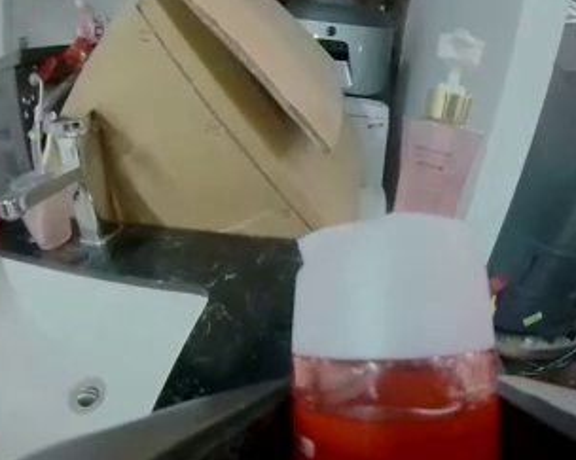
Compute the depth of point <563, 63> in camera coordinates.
Around 41.0 cm.

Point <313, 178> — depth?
Close to 38.9 cm.

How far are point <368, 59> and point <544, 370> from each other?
Around 140.8 cm.

